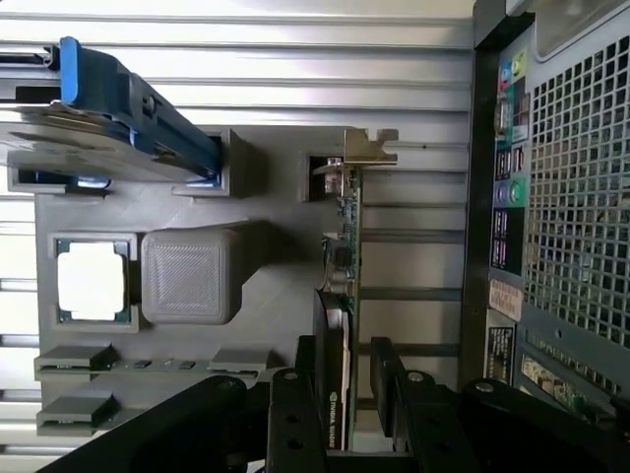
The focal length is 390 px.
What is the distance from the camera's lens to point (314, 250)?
25.7 centimetres

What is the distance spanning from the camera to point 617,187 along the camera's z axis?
0.455ft

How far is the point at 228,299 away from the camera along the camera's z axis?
0.118 meters

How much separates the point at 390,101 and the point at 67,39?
0.659 feet

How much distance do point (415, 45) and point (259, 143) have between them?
12.1cm

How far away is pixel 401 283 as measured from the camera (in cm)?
26.4

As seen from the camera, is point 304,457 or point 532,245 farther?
point 532,245

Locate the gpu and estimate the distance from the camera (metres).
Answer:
(345, 247), 0.190 metres

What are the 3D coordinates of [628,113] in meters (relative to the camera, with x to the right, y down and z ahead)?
(0.110, -0.045, 0.135)

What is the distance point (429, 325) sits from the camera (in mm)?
265

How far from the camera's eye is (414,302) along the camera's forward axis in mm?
265

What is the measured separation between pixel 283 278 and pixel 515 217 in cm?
14.4

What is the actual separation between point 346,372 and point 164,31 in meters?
0.242

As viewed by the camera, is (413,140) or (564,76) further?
(413,140)

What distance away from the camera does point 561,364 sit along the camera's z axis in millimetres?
171

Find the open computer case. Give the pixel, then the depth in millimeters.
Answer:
[571,197], 166 millimeters

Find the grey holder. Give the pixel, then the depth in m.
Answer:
(267, 197), 0.255 m

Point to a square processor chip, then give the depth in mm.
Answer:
(92, 281), 245 mm

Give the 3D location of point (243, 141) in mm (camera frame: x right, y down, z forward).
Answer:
(-45, -63, 244)

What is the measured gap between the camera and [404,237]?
26.2cm

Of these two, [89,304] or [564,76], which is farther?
[89,304]

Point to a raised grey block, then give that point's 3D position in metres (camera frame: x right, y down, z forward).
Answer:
[189,277], at (-0.037, 0.011, 0.116)
